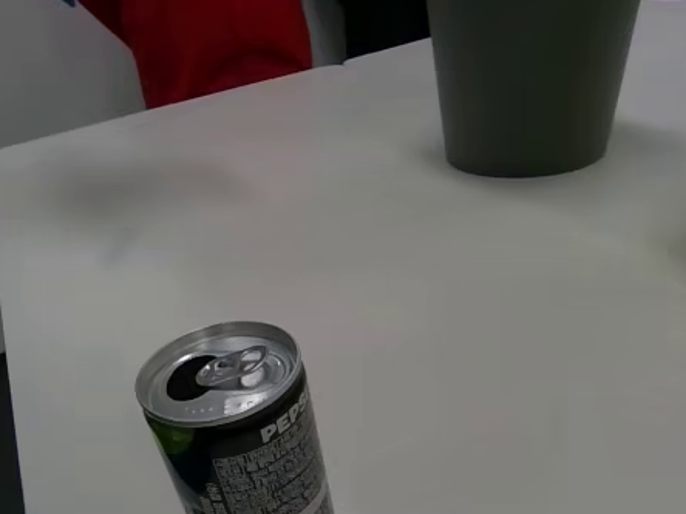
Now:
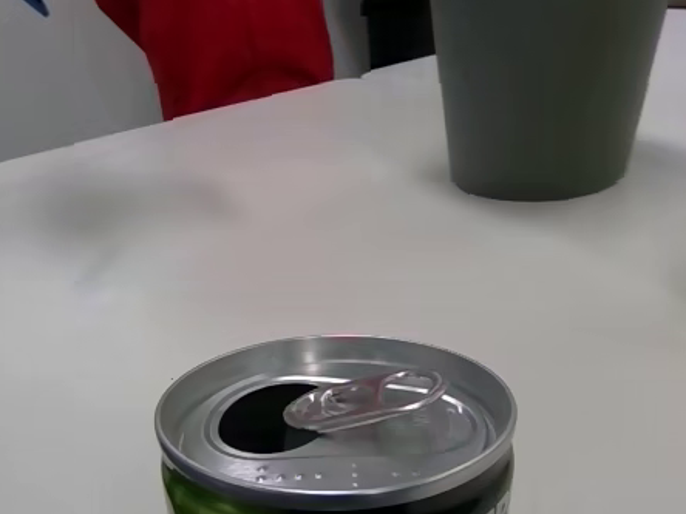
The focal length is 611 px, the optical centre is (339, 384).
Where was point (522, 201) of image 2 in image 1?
[513, 178]
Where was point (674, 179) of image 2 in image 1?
[649, 156]
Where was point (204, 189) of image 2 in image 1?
[208, 173]
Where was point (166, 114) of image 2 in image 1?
[149, 102]
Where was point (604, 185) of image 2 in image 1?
[587, 163]
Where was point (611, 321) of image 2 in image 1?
[601, 280]
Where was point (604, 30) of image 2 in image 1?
[587, 19]
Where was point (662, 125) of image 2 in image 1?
[634, 107]
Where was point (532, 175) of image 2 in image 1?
[521, 153]
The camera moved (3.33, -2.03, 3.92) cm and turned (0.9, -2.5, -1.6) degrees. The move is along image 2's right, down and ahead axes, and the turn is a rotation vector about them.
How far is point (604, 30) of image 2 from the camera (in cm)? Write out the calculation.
In image 1: (587, 19)
Lens distortion: too large to triangulate
Estimated depth: about 41.4 cm
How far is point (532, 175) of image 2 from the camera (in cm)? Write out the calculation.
In image 1: (521, 153)
Lens distortion: small
Corrected for the turn = (521, 153) rotated by (-0.9, 2.5, 1.6) degrees = (556, 166)
Parallax in x = 556 - 532 = 24 px
Pixels from centre = 556 - 339 = 217 px
Depth = (focal length * move right - pixels from centre * move ahead) / parallax = (611 * 3.33 - 217 * 3.92) / 24 = (2034.63 - 850.64) / 24 = 1183.99 / 24 = 49.3 cm
